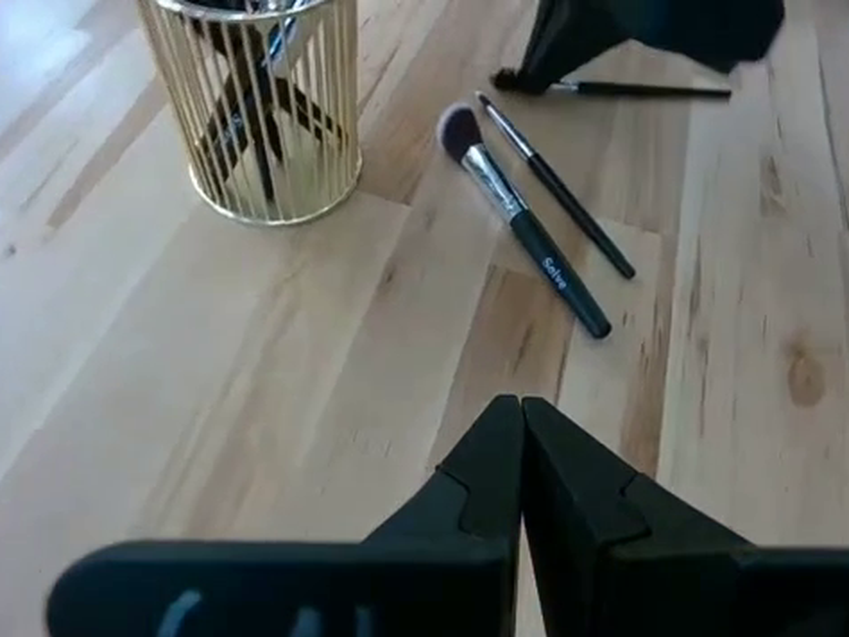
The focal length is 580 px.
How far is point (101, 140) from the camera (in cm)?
26.9
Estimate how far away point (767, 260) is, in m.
0.295
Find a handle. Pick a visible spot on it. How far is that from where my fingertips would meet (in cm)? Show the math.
Where the fingertips would meet: at (529, 429), depth ≈ 11.0 cm
Handle: at (532, 235), depth ≈ 26.9 cm
Ahead = object depth − fingertip depth = 26.9 − 11.0 = 15.9 cm
Right of the fingertips ≈ 1.6 cm
Down from the fingertips ≈ -6.2 cm
Straight-line distance = √(ahead² + right² + down²) = √(15.9² + 1.6² + (-6.2)²) = 17.1 cm
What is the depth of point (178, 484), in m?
0.200
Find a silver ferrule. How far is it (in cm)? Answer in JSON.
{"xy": [480, 163], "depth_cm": 28.7}
